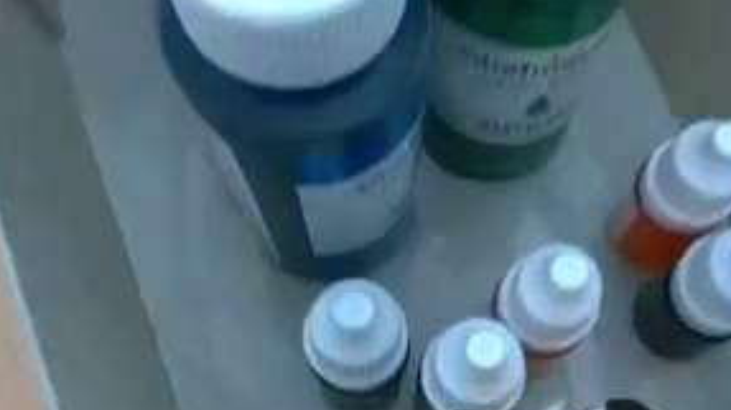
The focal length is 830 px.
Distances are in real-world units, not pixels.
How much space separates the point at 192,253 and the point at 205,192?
0.013 metres

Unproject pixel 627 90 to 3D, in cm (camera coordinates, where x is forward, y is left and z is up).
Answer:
(18.5, -5.9, 2.6)

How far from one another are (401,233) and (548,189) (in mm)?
37

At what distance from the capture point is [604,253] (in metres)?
0.175

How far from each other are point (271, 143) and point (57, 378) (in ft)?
0.146

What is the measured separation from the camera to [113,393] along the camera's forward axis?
137 millimetres

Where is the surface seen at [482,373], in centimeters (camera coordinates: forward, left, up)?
(13.0, -1.9, -2.7)

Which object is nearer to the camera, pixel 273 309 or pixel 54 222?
pixel 54 222

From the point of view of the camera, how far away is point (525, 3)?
4.41 inches

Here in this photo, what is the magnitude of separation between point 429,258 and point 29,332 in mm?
84

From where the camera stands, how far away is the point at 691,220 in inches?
5.51

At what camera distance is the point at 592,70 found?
0.614ft

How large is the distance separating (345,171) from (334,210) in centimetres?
1.4

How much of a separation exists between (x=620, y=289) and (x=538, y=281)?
45 millimetres

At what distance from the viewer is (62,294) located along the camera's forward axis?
0.436 feet

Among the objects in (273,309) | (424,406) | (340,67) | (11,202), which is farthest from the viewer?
(273,309)

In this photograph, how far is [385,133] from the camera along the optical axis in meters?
0.115

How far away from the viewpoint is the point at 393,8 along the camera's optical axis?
98 millimetres

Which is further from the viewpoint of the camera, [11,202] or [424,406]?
[424,406]

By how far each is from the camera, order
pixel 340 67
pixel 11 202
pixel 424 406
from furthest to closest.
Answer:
pixel 424 406 → pixel 11 202 → pixel 340 67

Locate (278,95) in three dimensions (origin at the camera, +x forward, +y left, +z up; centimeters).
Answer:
(10.2, 1.0, 1.3)

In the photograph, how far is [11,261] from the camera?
120mm

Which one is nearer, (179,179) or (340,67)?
(340,67)
